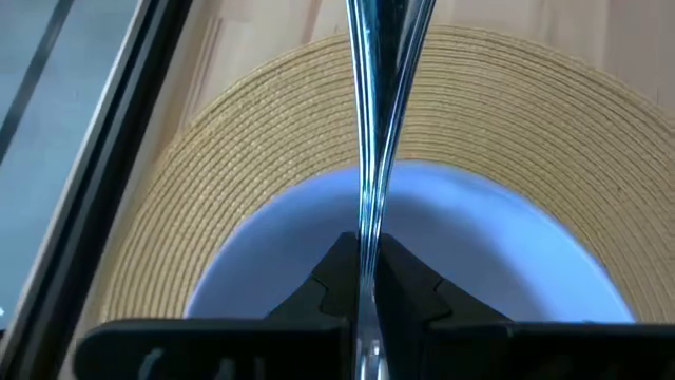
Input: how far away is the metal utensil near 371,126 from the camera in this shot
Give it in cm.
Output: 8.5cm from the camera.
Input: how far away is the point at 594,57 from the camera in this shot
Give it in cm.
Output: 20.0cm from the camera.
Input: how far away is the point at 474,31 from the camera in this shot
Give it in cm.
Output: 21.2cm from the camera.
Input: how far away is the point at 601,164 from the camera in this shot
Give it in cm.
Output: 18.3cm from the camera.
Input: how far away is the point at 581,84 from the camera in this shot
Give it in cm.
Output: 19.5cm from the camera.
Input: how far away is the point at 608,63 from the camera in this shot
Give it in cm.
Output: 19.8cm from the camera.
